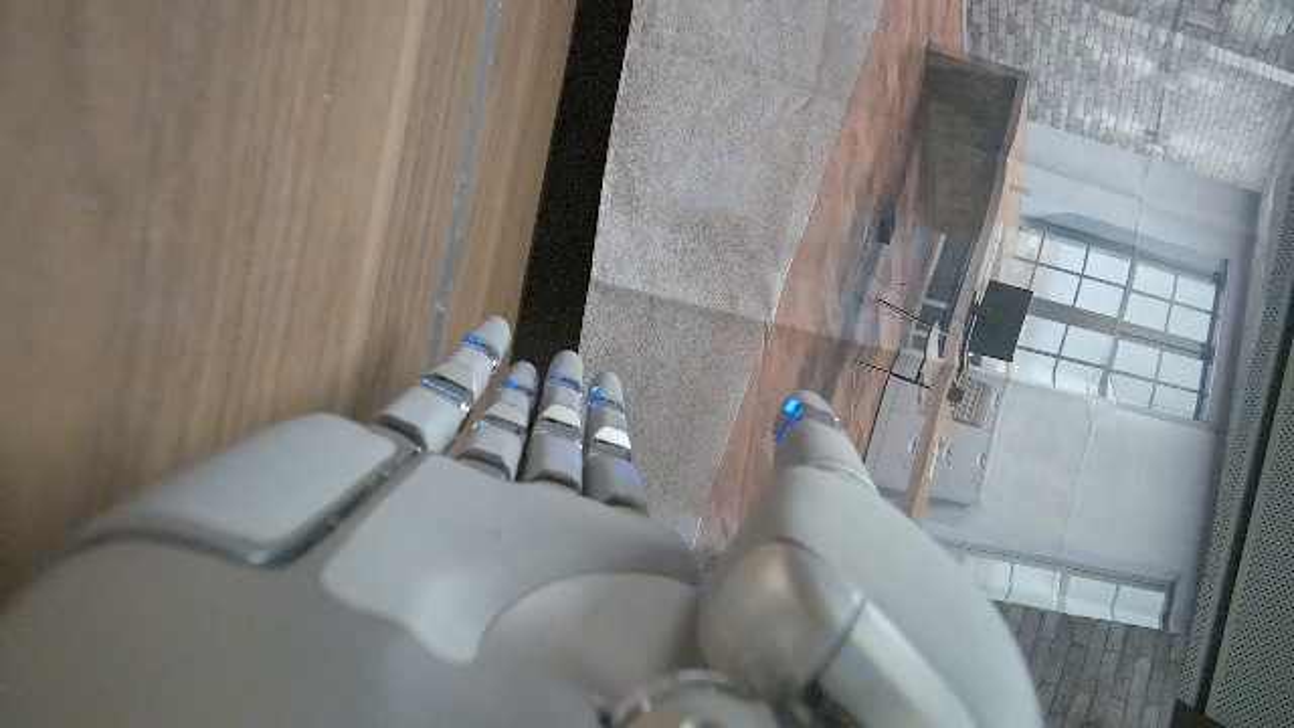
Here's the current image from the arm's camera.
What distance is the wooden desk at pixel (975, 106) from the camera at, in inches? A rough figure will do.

19 in

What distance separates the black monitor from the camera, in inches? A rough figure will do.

20 in

